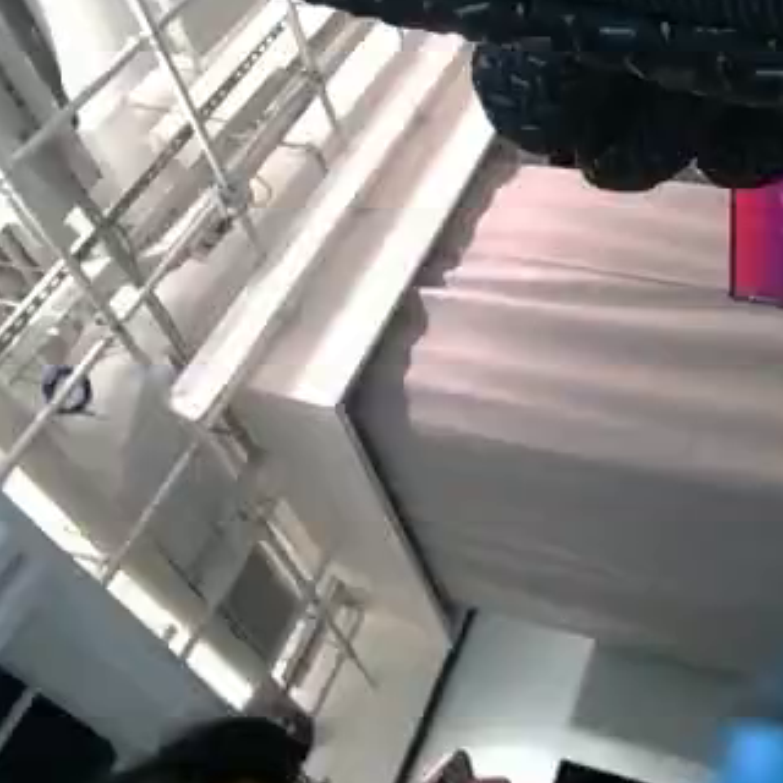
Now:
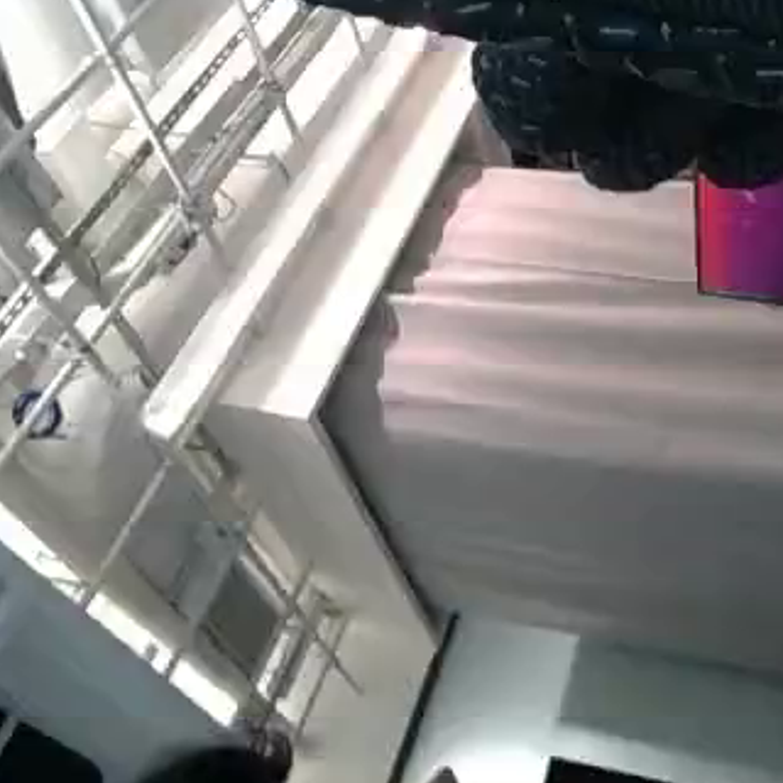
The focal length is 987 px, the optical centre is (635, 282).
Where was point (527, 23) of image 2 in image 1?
on the gripper
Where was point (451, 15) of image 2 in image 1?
on the gripper
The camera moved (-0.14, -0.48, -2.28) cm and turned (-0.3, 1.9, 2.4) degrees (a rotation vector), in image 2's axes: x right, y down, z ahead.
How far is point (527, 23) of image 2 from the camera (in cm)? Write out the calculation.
Match in image 1: it moves with the camera, so can't triangulate
Depth: about 7.8 cm
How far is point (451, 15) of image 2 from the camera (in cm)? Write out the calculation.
Match in image 1: it moves with the camera, so can't triangulate
Depth: about 8.0 cm
